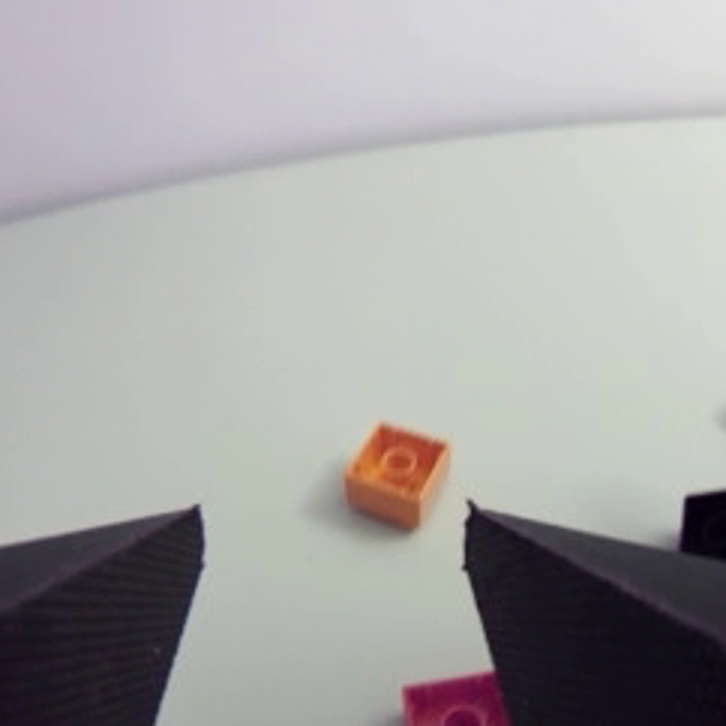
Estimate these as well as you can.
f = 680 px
The true width of the small orange brick at (397,469) is 0.04 m.
